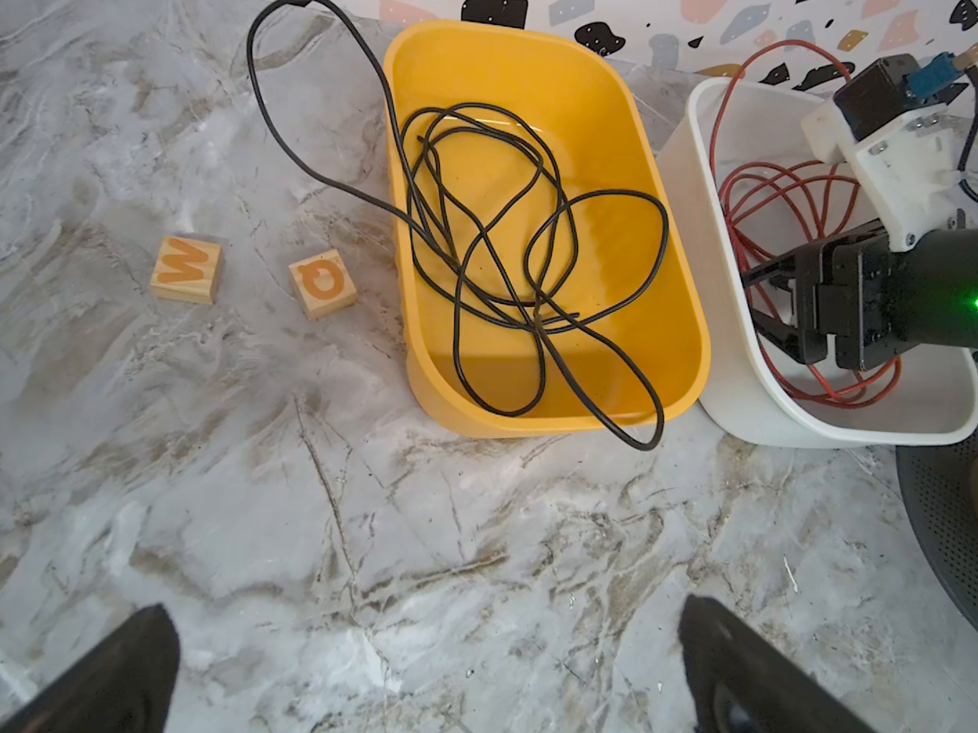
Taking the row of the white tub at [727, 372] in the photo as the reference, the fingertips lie below it.
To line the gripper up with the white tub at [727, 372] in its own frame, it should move 0.175 meters to the right and 0.056 meters down.
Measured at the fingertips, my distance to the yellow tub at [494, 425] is 0.136 meters.
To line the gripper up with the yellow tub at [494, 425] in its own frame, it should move 0.030 meters to the right and 0.042 meters down.
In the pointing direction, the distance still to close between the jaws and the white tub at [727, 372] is 0.193 meters.
